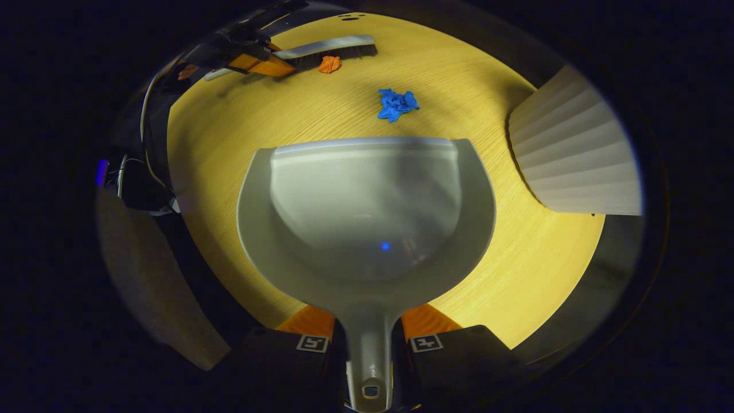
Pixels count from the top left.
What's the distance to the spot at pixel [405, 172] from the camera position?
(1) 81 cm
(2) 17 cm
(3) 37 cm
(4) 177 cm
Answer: (2)
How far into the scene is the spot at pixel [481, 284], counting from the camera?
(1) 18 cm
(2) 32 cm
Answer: (1)
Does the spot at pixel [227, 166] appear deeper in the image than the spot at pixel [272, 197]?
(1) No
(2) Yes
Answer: (2)
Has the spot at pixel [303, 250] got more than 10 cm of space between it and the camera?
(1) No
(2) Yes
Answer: (2)
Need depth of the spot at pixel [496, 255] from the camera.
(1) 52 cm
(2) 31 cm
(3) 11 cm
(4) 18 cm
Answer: (4)
